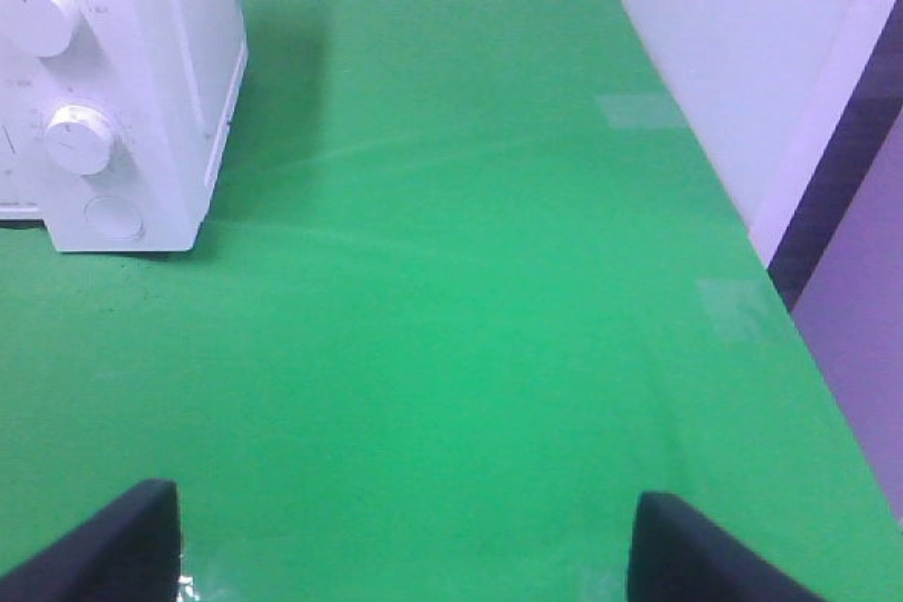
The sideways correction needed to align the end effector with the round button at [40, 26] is 0.181 m to the left.
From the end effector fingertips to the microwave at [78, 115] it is 0.398 m.
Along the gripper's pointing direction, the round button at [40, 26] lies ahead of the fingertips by 0.322 m.
